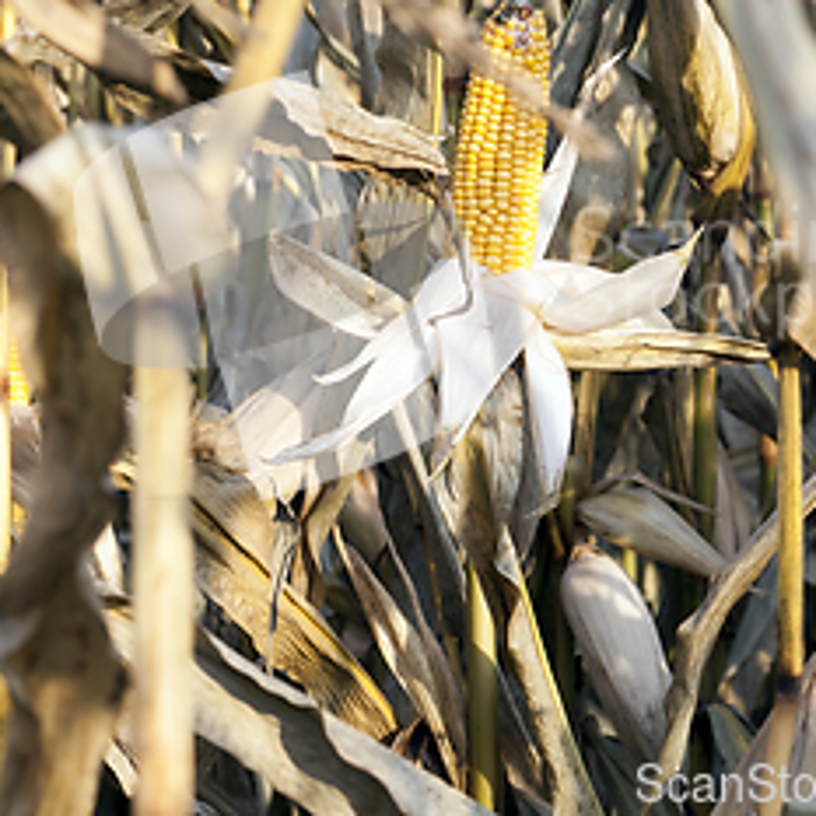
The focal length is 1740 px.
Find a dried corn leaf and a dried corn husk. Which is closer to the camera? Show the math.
Dried corn leaf: pixel (68, 495), depth ~ 62.4 cm
Dried corn husk: pixel (618, 649), depth ~ 116.2 cm
Compare the depths: 62.4 < 116.2
Closer to the camera: dried corn leaf
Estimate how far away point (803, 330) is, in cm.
89.9
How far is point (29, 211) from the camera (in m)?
0.612
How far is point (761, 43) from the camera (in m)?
0.546
